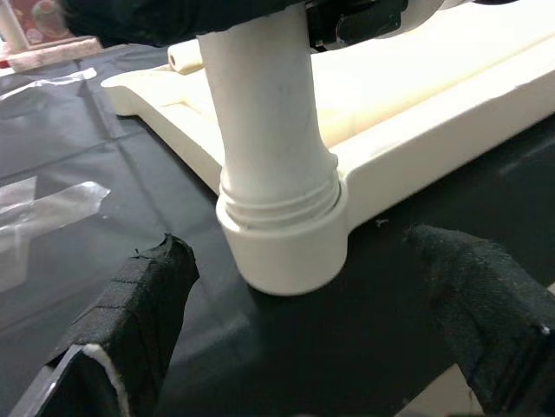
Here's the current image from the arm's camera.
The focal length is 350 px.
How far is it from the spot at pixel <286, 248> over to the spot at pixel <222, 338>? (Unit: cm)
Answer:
5.0
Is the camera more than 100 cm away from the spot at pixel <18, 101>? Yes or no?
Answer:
no
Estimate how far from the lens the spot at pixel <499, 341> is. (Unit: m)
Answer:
0.067
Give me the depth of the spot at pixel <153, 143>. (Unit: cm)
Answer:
32.9
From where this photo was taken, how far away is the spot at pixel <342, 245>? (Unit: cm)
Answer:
15.3
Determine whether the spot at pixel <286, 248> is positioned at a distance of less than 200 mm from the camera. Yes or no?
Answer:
yes
